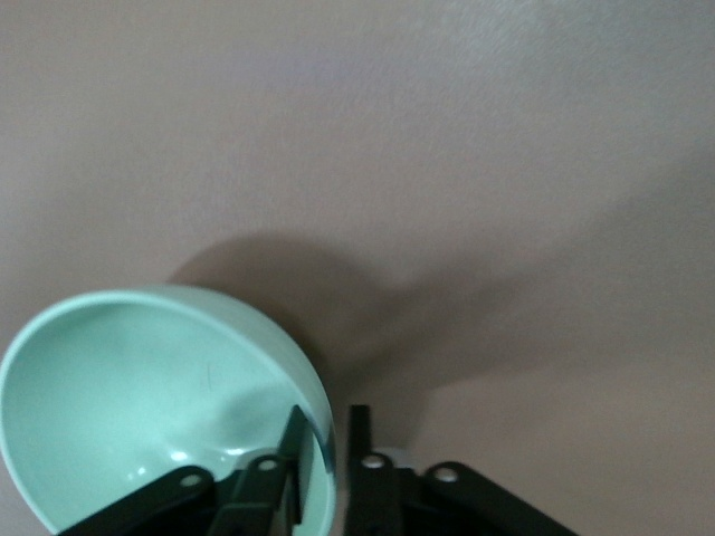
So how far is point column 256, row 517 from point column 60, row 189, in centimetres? 18.4 cm.
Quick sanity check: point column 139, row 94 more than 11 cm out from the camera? Yes.
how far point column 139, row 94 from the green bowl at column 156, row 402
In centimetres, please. 13.0 cm.
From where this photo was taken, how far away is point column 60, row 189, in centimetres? 19.9 cm.
